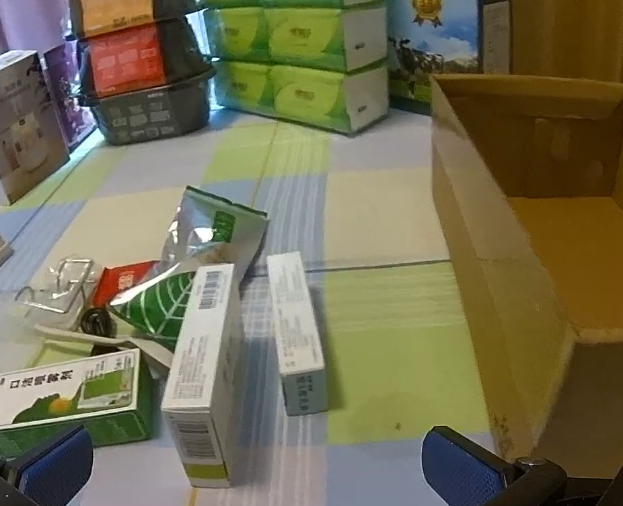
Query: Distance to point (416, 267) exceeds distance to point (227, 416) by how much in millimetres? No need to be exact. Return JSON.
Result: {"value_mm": 158}
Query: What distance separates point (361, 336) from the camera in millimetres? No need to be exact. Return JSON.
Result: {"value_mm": 360}
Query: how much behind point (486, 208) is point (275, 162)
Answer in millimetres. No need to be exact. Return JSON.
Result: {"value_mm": 327}
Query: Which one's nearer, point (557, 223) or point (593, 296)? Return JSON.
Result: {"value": "point (593, 296)"}
